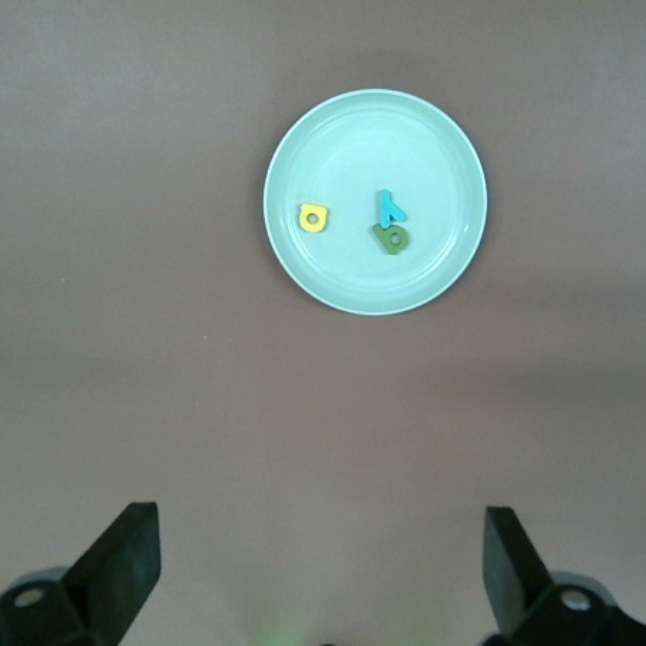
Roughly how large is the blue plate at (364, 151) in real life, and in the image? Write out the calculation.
True span ≈ 19.8 cm
Opposite edges: (375, 90), (375, 314)
Span in the image = 314 - 90 = 224 px
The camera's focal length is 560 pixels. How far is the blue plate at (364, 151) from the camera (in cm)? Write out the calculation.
Depth = focal length × true span / span in the image = 560 × 19.8 / 224 = 49.5 cm
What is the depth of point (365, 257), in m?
0.52
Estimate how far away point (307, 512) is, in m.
0.61
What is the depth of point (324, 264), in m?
0.53
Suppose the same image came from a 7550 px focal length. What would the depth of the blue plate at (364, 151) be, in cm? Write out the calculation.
Depth = focal length × true span / span in the image = 7550 × 19.8 / 224 = 667.4 cm
